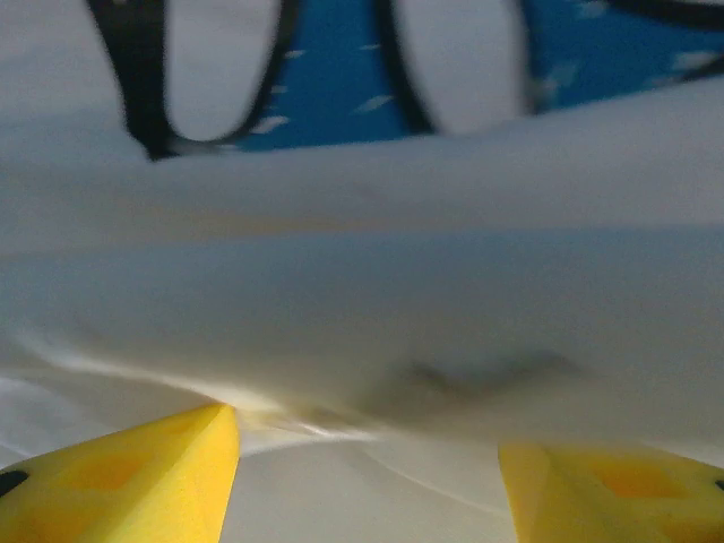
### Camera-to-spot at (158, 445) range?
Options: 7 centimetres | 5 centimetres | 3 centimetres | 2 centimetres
7 centimetres

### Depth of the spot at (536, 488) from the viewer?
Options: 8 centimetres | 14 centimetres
8 centimetres

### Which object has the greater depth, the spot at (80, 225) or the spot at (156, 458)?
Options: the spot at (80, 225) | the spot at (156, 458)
the spot at (80, 225)

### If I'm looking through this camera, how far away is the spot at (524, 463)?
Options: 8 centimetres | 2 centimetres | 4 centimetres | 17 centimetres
8 centimetres

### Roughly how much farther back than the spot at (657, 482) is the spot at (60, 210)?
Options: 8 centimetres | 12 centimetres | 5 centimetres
5 centimetres

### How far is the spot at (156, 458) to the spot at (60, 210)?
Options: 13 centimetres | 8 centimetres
8 centimetres

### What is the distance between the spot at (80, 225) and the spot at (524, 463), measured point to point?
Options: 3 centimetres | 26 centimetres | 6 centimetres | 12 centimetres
12 centimetres

